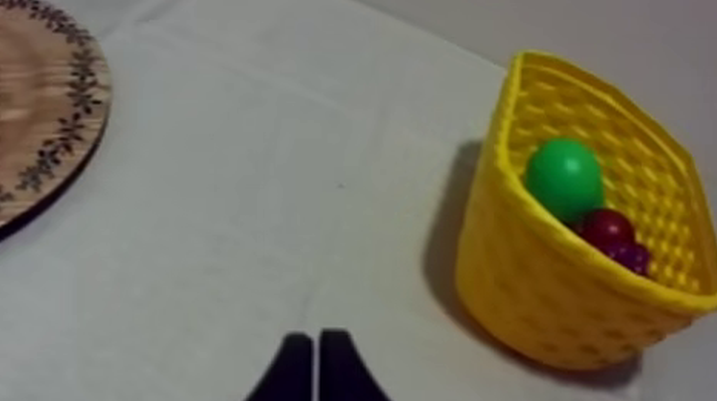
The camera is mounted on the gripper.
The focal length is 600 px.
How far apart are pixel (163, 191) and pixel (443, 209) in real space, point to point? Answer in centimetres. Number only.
19.5
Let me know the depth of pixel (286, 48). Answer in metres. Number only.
0.503
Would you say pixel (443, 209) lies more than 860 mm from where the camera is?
no
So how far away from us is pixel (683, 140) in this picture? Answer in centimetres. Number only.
64.4
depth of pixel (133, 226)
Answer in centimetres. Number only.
31.9
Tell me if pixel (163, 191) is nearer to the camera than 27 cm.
no
